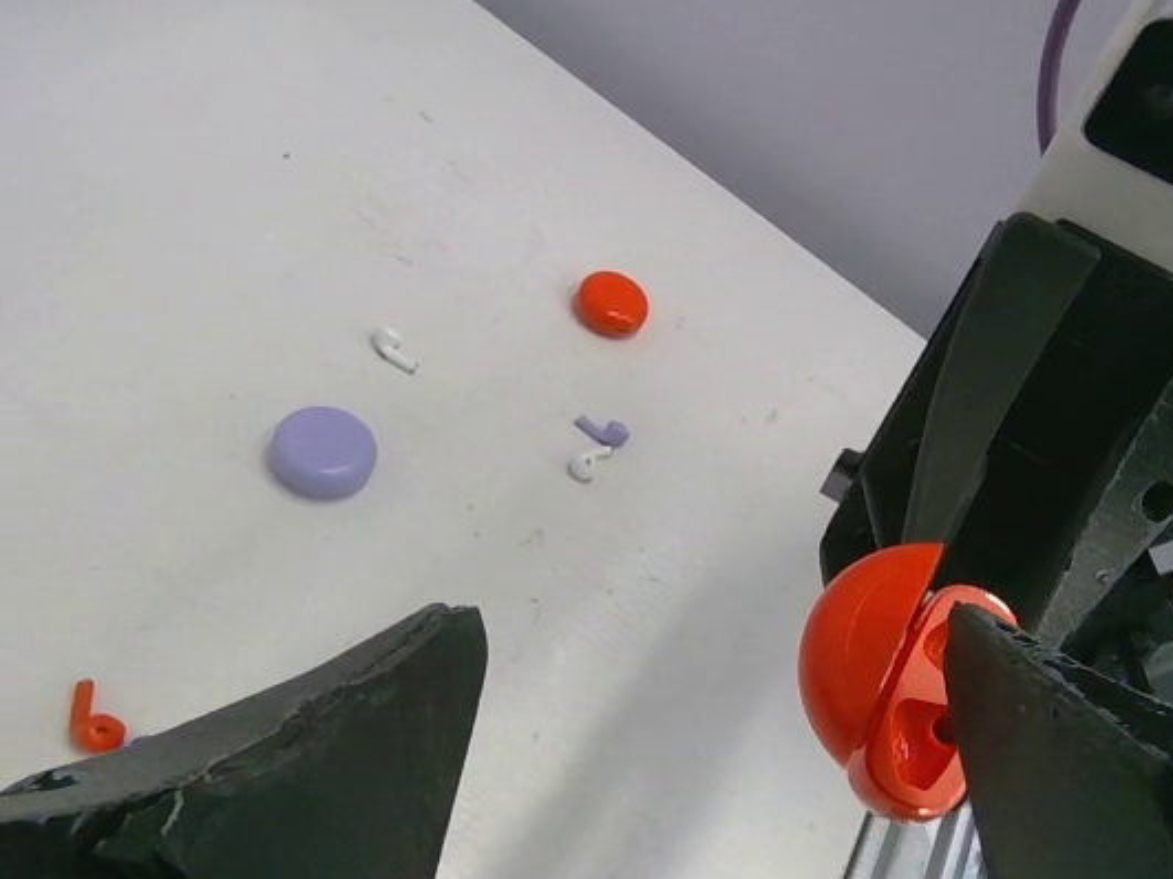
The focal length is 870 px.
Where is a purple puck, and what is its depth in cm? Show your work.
Position in the image: (321, 447)
Edge pixels: (322, 407), (322, 498)
Size in pixels = 498 - 407 = 91 px
True size ≈ 4.7 cm
Distance = focal length × true size / size in pixels = 870 × 4.7 / 91 = 44.9 cm
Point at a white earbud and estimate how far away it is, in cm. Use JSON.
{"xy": [385, 341], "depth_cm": 49.6}
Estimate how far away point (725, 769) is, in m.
0.45
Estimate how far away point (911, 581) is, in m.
0.16
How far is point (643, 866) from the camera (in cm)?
40.6
